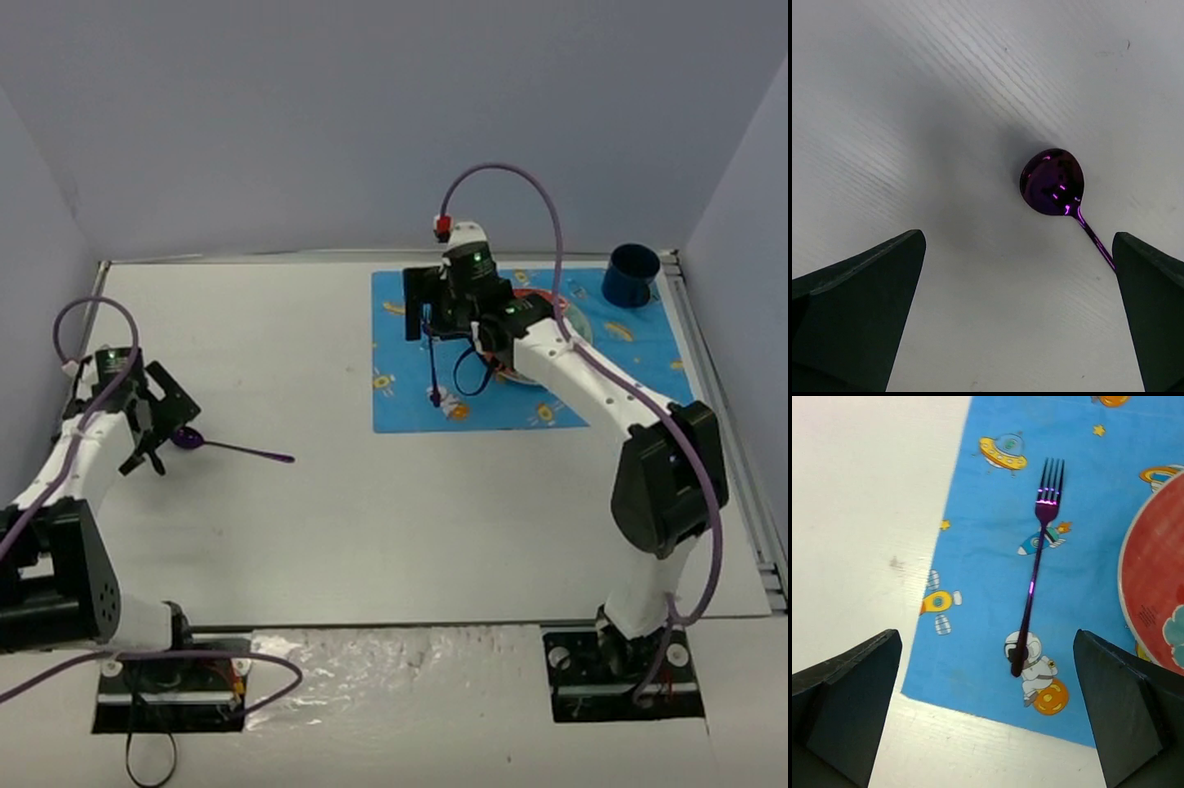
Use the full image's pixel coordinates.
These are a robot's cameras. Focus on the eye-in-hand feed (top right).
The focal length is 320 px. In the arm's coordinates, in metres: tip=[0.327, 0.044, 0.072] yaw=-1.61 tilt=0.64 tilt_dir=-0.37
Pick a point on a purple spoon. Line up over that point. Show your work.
Purple spoon: pixel (1053, 182)
Where the gripper would land: (1001, 203)
Offset right in the picture ~ 0.025 m
Offset up in the picture ~ 0.018 m
Picture right, in the arm's axes = (cos(yaw), sin(yaw)) = (cos(-1.61), sin(-1.61)) = (-0.039, -0.999)
Picture up, in the arm's axes = (-sin(yaw), cos(yaw)) = (0.999, -0.039)
Move = offset right * picture right + offset up * picture up = 0.025 * (-0.039, -0.999) + 0.018 * (0.999, -0.039) = (0.017, -0.026) m
Goal = tip + move = (0.327, 0.044) + (0.017, -0.026) = (0.344, 0.018) m
Distance to move = sqrt(0.017**2 + (-0.026)**2) = 0.031 m
Lined up already (within 0.02 m)? 0.031 >= 0.02, so no
